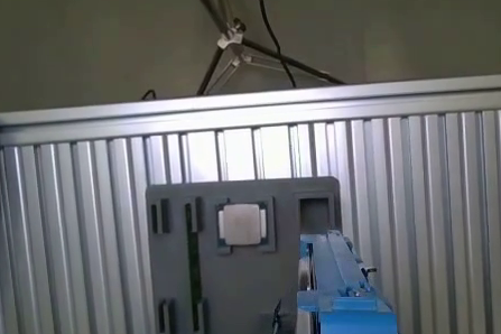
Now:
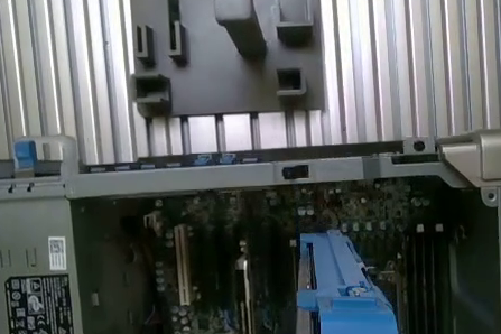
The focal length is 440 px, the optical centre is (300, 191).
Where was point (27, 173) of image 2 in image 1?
out of view
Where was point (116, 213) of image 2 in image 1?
out of view
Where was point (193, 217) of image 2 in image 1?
out of view
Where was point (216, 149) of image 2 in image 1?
out of view
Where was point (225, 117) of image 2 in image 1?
out of view
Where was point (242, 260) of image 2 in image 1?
out of view
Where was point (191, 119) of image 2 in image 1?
out of view
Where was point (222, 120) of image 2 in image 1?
out of view
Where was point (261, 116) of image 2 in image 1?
out of view
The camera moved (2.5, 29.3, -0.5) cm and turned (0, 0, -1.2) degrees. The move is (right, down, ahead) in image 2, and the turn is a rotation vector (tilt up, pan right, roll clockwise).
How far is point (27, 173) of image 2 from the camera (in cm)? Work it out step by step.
Same point in image 1: out of view, so can't triangulate
Depth ≈ 33.0 cm
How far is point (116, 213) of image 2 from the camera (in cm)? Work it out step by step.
Same point in image 1: out of view, so can't triangulate
Depth ≈ 40.6 cm
